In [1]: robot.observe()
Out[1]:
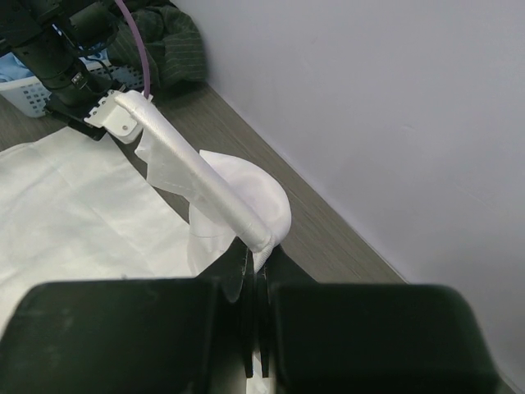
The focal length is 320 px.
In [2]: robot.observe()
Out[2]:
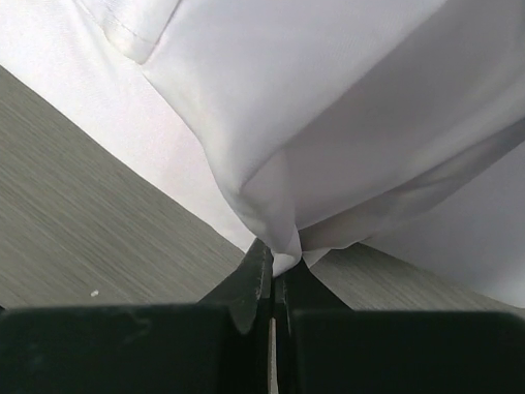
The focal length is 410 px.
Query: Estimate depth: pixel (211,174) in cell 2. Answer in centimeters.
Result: approximately 14.9 centimeters
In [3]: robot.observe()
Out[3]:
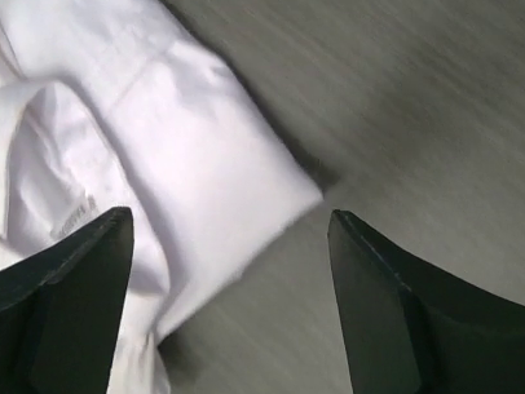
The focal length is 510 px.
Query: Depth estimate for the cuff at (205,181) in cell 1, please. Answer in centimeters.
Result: approximately 10.5 centimeters
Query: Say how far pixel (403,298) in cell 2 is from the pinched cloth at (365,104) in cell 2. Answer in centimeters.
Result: approximately 7.4 centimeters
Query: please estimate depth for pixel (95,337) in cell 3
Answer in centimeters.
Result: approximately 11.3 centimeters
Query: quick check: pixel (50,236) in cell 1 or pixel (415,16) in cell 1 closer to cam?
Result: pixel (415,16) in cell 1
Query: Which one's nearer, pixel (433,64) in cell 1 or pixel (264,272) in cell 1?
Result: pixel (264,272) in cell 1
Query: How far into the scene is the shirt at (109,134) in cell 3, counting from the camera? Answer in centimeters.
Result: approximately 30.2 centimeters
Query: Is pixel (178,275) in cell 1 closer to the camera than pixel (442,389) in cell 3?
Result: no
